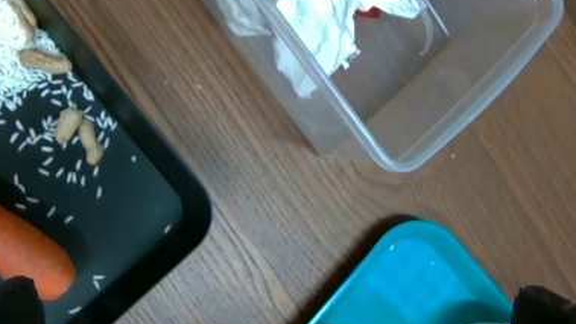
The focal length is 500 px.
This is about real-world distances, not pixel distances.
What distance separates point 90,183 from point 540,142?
0.384 meters

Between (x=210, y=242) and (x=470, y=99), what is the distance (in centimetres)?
19.1

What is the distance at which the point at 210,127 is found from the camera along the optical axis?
1.109ft

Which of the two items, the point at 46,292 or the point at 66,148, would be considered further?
the point at 66,148

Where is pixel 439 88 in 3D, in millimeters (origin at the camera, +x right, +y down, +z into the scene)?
(107, -52, 348)

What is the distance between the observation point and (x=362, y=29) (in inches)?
15.12

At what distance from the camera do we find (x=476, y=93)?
302mm

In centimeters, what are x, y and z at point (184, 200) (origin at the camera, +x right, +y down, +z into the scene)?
(-6.8, 2.5, 32.6)

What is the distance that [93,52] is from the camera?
297 millimetres

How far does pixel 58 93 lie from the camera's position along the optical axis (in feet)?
0.981

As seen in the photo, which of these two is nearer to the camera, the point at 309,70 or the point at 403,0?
the point at 309,70

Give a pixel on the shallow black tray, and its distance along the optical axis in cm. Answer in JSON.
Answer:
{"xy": [148, 235], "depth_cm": 31.9}

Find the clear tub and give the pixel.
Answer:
(444, 116)

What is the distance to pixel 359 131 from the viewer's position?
275mm

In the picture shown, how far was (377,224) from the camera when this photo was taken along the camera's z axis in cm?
38.5

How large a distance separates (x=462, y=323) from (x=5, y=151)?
0.360m

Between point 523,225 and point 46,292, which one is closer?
point 46,292

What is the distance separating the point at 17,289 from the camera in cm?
8.8

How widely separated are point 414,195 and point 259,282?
143mm
